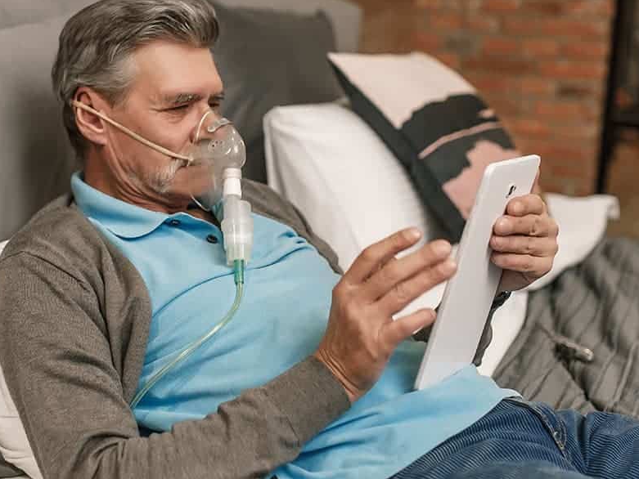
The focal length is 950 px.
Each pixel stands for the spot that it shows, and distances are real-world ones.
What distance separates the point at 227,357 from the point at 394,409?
0.21m

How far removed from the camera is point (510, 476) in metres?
1.00

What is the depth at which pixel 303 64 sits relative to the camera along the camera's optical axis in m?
2.05

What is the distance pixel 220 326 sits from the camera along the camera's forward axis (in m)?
1.13

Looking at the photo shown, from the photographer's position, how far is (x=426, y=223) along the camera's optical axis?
194 cm

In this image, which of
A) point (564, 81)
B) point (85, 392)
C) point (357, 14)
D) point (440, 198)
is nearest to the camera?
point (85, 392)

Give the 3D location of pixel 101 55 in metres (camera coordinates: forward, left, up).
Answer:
(1.26, 0.29, 0.25)

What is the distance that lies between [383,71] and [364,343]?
114 centimetres

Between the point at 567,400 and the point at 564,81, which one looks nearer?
the point at 567,400

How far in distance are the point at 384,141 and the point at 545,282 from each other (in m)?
0.46

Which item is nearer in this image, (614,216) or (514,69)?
(614,216)

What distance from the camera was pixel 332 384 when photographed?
1.02 meters

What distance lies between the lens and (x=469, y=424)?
1093 mm

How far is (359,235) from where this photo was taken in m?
1.76

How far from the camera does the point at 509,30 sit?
357cm

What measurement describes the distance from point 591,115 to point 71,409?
9.48 ft

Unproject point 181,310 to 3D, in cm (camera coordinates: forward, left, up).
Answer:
(116, 17, -9)

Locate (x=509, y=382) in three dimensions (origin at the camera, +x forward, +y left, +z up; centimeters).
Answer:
(151, -30, -23)

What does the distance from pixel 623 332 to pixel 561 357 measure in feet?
0.57

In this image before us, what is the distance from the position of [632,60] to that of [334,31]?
1.65 m

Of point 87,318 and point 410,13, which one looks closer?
point 87,318

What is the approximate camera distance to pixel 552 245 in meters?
1.19

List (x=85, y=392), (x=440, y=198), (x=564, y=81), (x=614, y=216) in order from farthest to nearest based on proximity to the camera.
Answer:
(x=564, y=81), (x=614, y=216), (x=440, y=198), (x=85, y=392)
